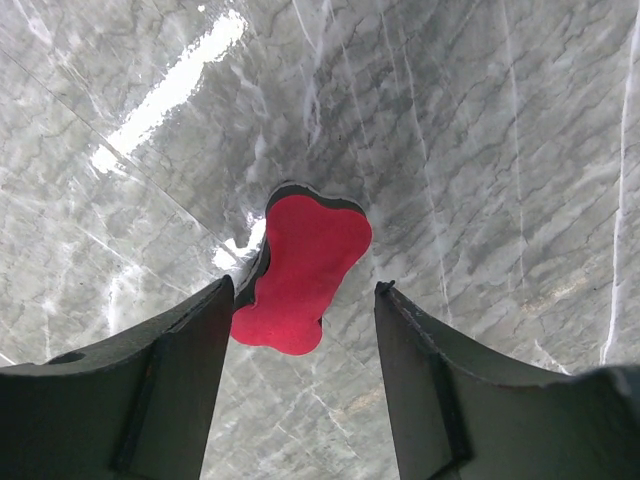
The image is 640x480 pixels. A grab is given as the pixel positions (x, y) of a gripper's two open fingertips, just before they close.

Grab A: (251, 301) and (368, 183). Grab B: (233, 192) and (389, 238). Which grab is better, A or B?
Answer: B

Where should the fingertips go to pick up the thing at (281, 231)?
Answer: [[223, 247], [358, 280]]

